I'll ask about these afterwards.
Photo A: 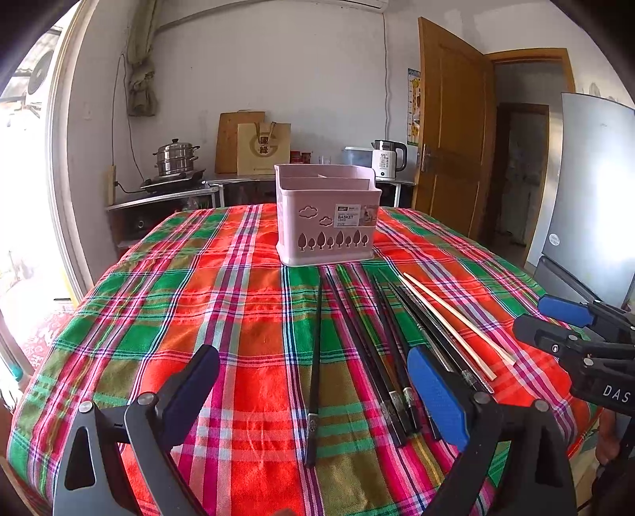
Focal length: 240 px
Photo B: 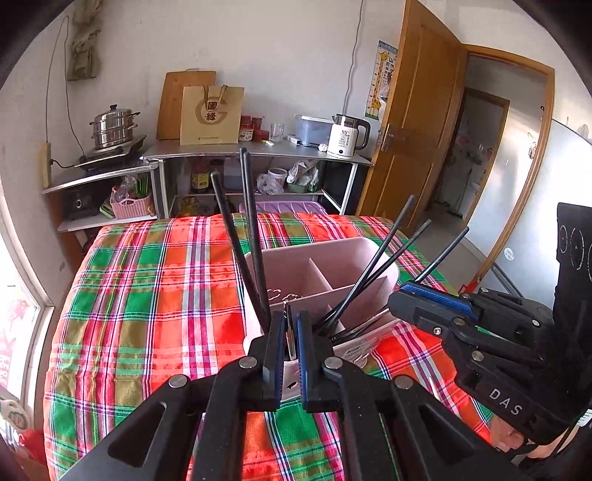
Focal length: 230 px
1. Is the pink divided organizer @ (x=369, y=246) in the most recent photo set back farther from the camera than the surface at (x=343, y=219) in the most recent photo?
nope
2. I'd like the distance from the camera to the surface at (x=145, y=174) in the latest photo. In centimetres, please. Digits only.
87.0
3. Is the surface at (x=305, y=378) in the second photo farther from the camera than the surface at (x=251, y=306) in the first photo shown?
nope
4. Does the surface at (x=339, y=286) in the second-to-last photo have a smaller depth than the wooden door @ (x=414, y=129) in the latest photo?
yep
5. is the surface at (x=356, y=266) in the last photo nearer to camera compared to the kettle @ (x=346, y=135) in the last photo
yep
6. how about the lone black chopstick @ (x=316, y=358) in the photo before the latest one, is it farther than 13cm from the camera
yep
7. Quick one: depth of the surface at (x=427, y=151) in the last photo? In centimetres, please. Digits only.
129.9
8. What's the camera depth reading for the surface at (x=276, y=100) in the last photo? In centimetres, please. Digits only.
117.6
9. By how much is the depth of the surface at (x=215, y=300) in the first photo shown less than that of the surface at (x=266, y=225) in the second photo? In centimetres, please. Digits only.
21.9
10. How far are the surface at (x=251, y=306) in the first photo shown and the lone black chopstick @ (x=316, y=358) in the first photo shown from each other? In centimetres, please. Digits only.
10.2
